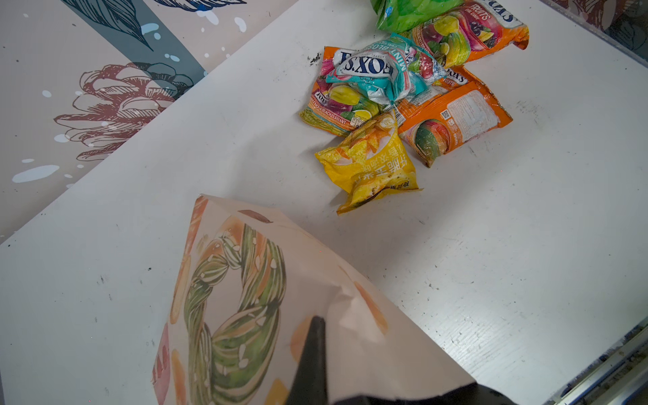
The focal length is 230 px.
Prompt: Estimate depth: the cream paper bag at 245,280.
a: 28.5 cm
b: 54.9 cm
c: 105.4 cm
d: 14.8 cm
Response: d: 14.8 cm

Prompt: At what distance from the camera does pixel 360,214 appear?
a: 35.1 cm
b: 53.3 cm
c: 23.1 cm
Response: a: 35.1 cm

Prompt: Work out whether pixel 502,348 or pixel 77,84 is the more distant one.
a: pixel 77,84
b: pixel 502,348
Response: a: pixel 77,84

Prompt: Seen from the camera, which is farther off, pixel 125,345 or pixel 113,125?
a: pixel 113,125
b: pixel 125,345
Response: a: pixel 113,125

